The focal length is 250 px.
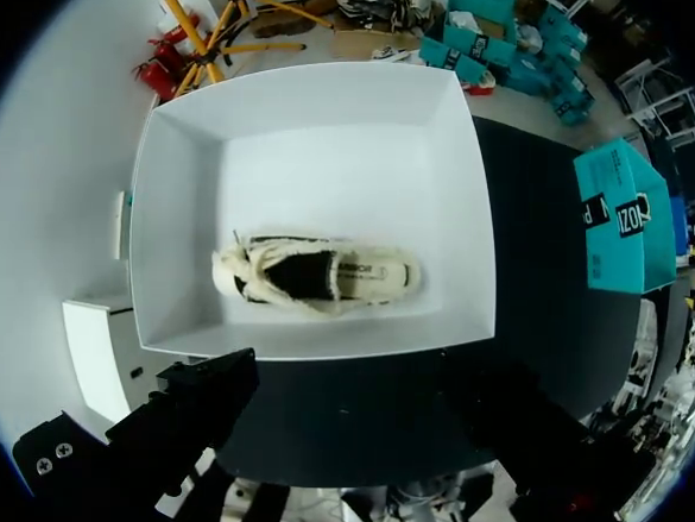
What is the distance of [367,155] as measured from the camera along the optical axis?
34.2 centimetres

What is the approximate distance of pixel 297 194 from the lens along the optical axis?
340mm

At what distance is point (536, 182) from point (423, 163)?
0.234 metres

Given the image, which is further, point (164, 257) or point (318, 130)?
point (318, 130)

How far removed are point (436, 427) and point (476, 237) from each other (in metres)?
0.327

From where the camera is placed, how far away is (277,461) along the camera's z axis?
339mm

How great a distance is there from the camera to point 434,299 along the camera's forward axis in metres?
0.340

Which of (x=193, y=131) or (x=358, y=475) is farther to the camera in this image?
(x=358, y=475)

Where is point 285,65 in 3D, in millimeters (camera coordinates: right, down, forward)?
(-352, -1128, 1094)

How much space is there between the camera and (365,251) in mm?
307

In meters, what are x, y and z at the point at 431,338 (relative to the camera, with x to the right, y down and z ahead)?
(0.084, 0.076, 0.232)

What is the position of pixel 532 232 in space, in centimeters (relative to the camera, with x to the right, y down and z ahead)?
(32.2, -5.1, 34.8)

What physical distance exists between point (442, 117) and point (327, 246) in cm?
22.3

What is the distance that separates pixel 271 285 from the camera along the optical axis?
263 mm

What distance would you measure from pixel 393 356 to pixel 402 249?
0.504 feet

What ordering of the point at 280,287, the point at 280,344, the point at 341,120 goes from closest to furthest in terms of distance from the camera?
the point at 280,344 → the point at 280,287 → the point at 341,120

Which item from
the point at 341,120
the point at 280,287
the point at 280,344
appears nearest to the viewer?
the point at 280,344

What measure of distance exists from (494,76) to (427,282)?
1.592 meters

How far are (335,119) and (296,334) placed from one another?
0.984 ft

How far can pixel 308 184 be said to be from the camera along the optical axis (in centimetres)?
34.1

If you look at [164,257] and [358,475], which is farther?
[358,475]

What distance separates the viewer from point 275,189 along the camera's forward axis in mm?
340

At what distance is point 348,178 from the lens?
341 millimetres
